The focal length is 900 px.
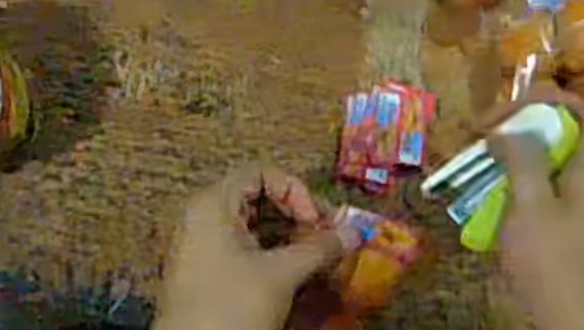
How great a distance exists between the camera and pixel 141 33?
0.67 meters

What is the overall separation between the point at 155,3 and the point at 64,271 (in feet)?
0.69

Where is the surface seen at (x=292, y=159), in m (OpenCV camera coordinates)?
(0.000, -0.004, 0.670)

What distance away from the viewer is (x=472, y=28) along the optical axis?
0.66 metres

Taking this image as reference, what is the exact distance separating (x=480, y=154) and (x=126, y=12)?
0.966ft

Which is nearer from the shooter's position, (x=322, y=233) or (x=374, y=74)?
(x=322, y=233)

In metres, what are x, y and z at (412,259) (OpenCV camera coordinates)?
(0.067, 0.053, 0.524)

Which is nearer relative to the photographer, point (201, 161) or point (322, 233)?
point (322, 233)

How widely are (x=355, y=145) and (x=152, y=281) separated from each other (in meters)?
0.18

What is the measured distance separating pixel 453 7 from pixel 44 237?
1.124 feet

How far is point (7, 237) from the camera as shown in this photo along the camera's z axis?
65.2 cm

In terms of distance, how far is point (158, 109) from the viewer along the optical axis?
0.67m

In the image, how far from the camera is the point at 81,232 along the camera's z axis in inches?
25.95

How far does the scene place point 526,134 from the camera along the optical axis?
19.58 inches

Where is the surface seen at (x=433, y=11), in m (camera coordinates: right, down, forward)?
(0.103, -0.112, 0.665)

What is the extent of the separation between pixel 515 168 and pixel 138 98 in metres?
0.29

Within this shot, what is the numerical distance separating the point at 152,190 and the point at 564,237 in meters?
0.30

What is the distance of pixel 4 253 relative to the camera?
0.65 metres

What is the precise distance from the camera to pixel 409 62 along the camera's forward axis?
671 millimetres

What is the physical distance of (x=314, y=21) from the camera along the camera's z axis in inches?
26.53
